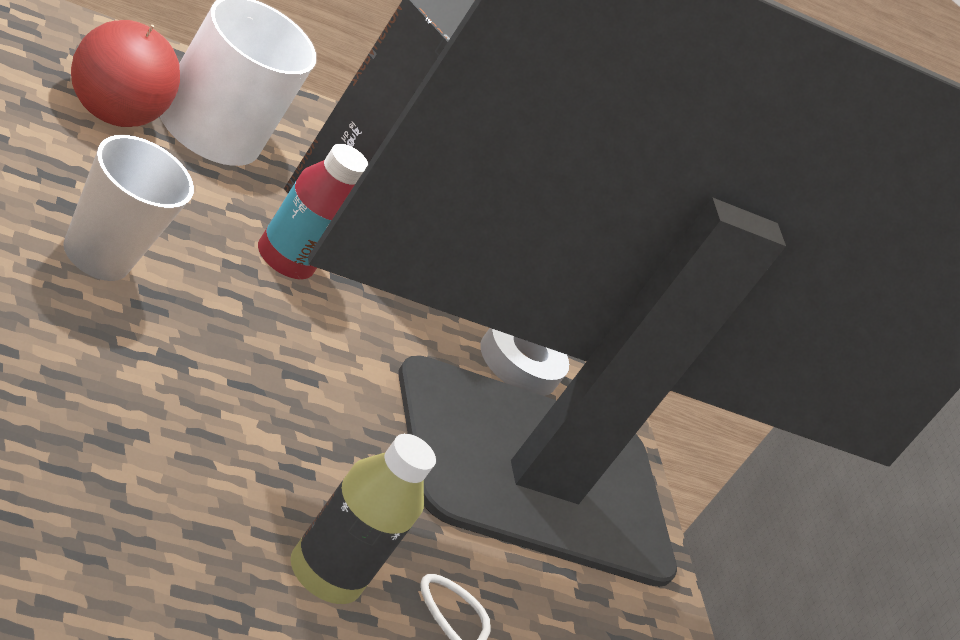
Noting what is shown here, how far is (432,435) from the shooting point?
5.471 feet

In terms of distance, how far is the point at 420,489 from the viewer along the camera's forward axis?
4.790ft

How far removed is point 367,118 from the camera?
5.754 feet

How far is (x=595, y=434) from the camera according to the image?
1.654 m

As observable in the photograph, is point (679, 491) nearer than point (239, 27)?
No

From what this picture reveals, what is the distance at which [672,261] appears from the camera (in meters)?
1.575

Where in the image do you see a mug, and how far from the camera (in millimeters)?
[234,86], 1754 millimeters

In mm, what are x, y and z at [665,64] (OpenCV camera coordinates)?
(119, -164, 1477)

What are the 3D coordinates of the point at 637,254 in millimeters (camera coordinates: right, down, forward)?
(108, -45, 1581)

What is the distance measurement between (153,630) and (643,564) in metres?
0.434

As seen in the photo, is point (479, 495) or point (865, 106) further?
point (479, 495)

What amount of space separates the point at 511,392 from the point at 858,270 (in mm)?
295

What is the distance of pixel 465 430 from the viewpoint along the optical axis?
169.3cm

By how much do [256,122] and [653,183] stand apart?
1.246ft

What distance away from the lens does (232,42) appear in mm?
1829

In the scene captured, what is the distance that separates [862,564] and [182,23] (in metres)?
1.436

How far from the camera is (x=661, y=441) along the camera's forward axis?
3.044 meters

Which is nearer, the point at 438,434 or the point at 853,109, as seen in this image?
the point at 853,109
